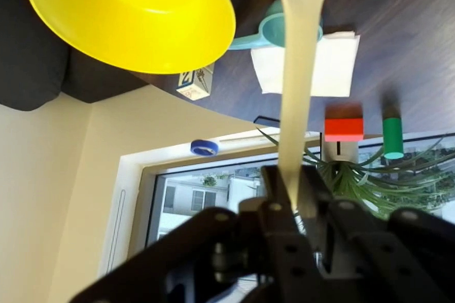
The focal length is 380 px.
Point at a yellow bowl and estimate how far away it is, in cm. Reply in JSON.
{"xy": [142, 14], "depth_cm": 41.0}
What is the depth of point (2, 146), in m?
1.56
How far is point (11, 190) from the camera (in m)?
1.56
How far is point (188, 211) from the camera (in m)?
1.67
